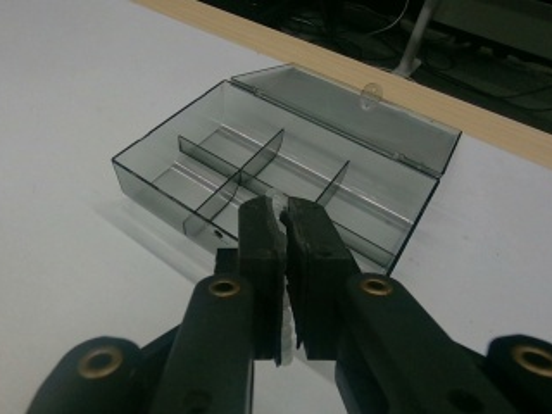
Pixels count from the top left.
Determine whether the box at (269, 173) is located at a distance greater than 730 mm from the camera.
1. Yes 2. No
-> 2.
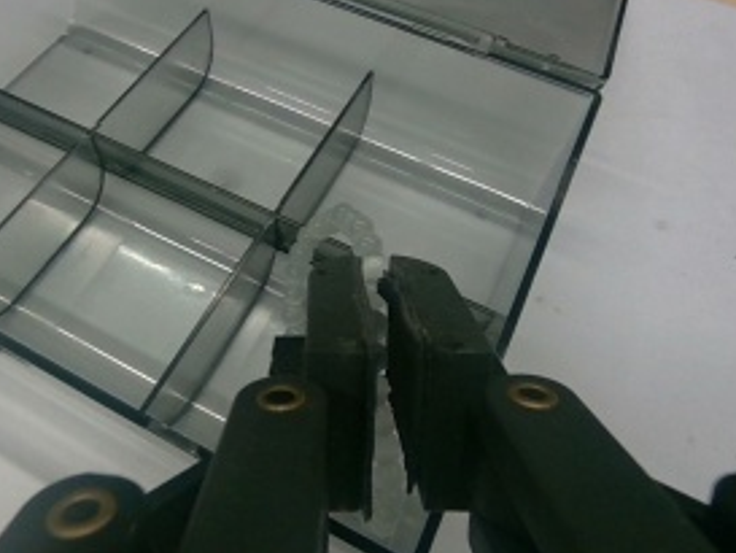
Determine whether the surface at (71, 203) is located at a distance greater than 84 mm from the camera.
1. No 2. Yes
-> 2.
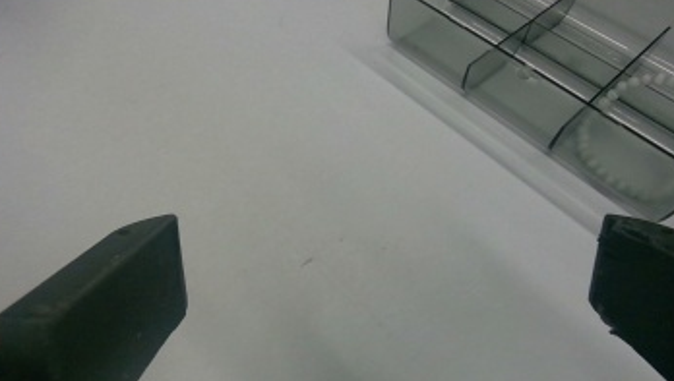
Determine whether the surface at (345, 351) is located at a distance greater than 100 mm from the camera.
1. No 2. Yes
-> 2.
